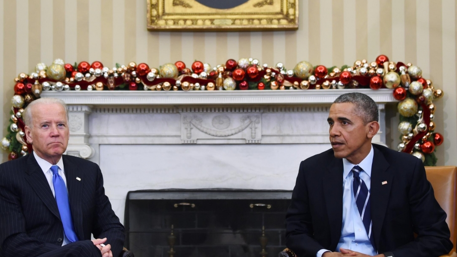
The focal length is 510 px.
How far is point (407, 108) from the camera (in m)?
3.41
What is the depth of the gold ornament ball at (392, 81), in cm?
339.5
